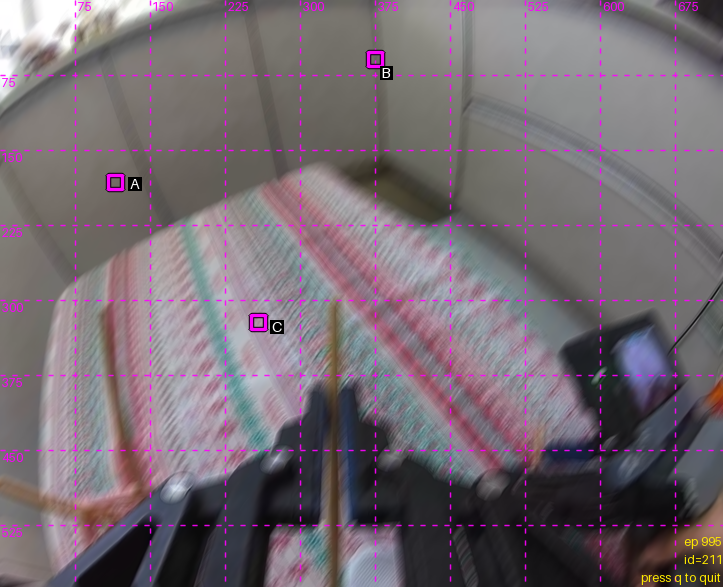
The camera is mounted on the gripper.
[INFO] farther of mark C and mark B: mark B
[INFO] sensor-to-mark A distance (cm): 68.7
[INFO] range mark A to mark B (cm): 90.7
